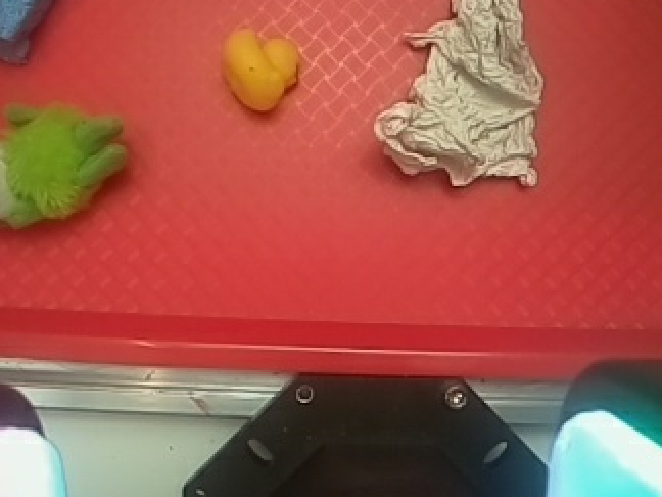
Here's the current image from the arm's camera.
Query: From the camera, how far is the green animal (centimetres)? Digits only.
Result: 24.7
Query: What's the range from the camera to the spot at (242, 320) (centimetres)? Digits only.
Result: 28.6
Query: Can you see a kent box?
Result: No
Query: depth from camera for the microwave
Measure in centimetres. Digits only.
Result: Microwave not found
